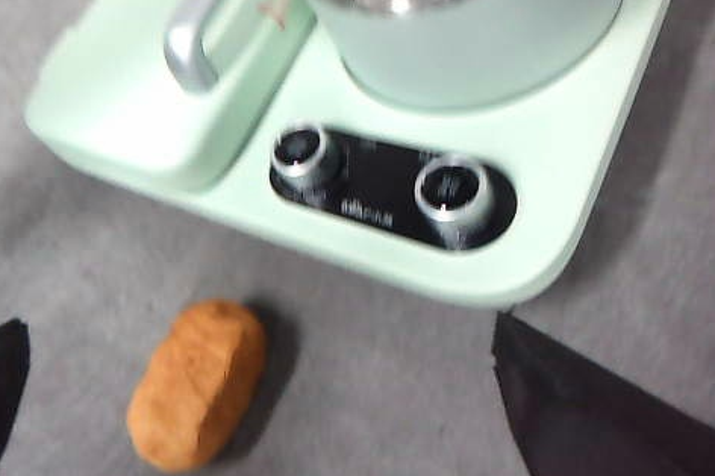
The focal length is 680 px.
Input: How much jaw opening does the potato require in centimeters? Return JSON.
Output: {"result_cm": 5.9}
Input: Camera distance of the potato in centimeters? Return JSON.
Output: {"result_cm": 34.9}
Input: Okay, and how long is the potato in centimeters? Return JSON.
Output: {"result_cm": 9.3}
